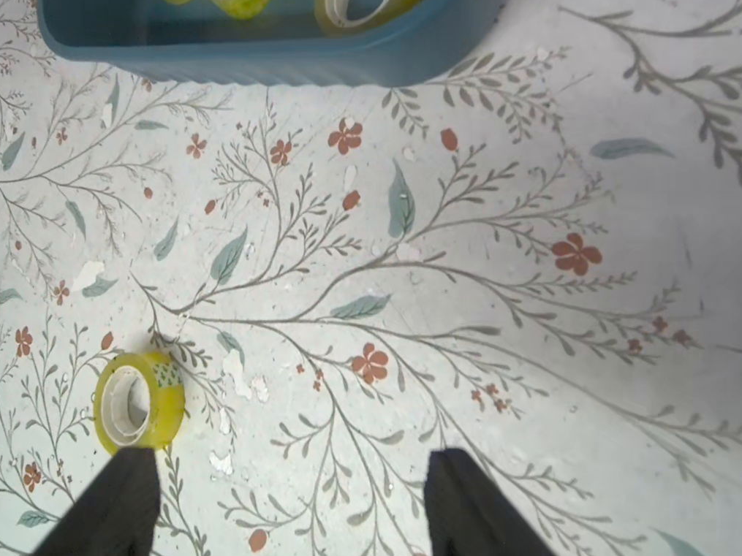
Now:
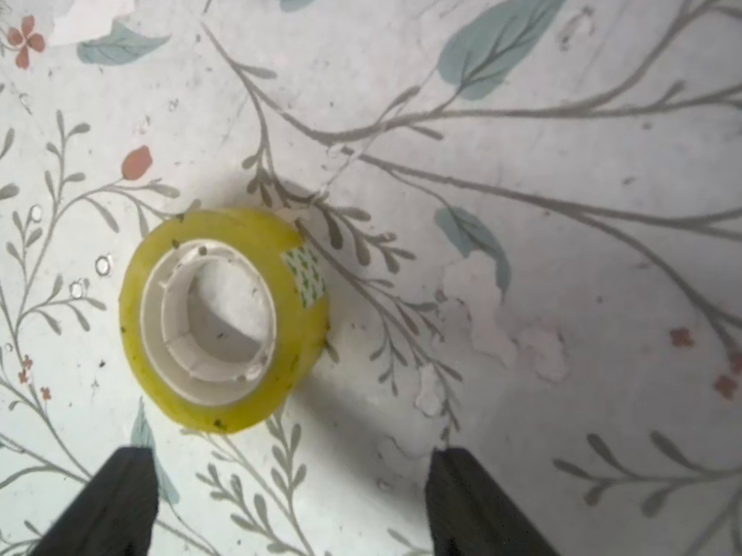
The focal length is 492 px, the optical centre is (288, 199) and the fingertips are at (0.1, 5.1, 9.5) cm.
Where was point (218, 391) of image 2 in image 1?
[132, 438]
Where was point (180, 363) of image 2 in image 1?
[119, 430]
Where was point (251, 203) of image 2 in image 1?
[151, 348]
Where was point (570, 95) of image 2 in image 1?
[252, 276]
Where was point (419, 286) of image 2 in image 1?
[215, 371]
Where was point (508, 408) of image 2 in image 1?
[252, 420]
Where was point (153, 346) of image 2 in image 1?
[107, 424]
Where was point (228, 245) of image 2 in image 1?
[131, 366]
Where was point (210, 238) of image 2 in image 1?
[125, 365]
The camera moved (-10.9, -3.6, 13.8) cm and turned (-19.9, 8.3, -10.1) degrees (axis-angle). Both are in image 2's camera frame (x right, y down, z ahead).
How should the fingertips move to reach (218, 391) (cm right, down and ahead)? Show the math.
Same point in image 1: (132, 438)
Lens distortion: small
Corrected for the turn = (132, 438) rotated by (19.9, -8.3, 10.1) degrees = (43, 224)
Shift in x = 43 - 218 = -175 px
Pixels from centre = 43 - 288 = -245 px
Depth = (focal length · move right - pixels from centre · move ahead) / shift = (492 · (-10.9) - (-245) · 13.8) / (-175) = (-5362.8 - (-3381)) / (-175) = -1981.8 / (-175) = 11.3 cm
Right of the camera ≈ -1.6 cm
Down from the camera ≈ 4.1 cm
Offset = (right, down, depth) - fingertips = (-1.6, 4.1, 11.3) - (0.1, 5.1, 9.5) = (-1.7, -1.0, 1.8) cm
Between the fingers? no
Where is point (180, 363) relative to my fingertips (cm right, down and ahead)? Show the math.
Same point in image 1: (119, 430)
Lens distortion: small
Corrected for the turn = (119, 430) rotated by (19.9, -8.3, 10.1) degrees = (30, 215)
Shift in x = 30 - 180 = -150 px
Pixels from centre = 30 - 288 = -258 px
Depth = (focal length · move right - pixels from centre · move ahead) / shift = (492 · (-10.9) - (-258) · 13.8) / (-150) = (-5362.8 - (-3560.4)) / (-150) = -1802.4 / (-150) = 12.0 cm
Right of the camera ≈ -2.6 cm
Down from the camera ≈ 3.7 cm
Offset = (right, down, depth) - fingertips = (-2.6, 3.7, 12.0) - (0.1, 5.1, 9.5) = (-2.7, -1.4, 2.5) cm
Between the fingers? no
